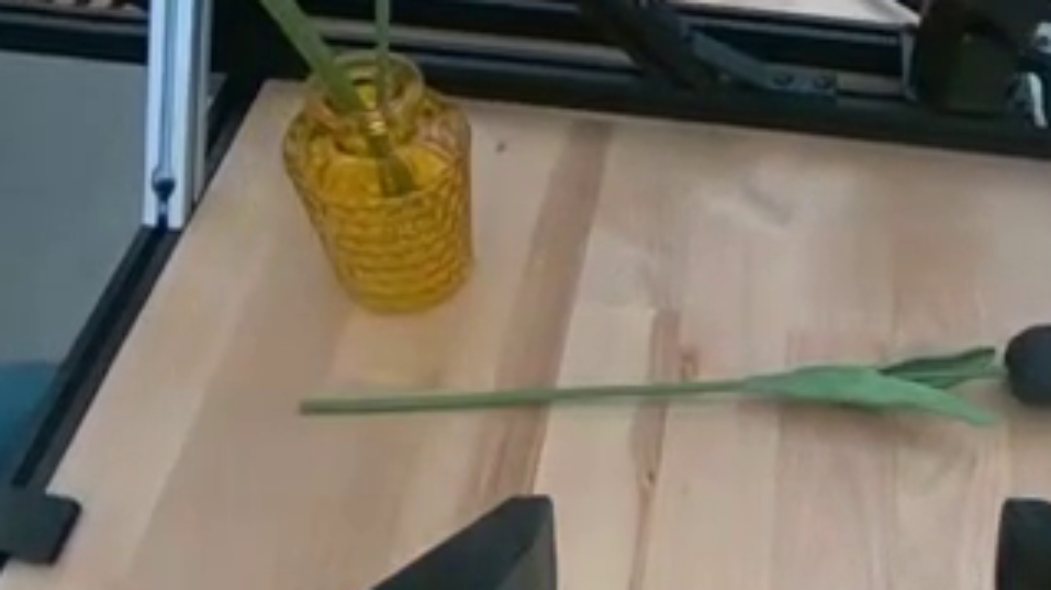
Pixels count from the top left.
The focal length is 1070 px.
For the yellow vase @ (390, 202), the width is 3 inches.
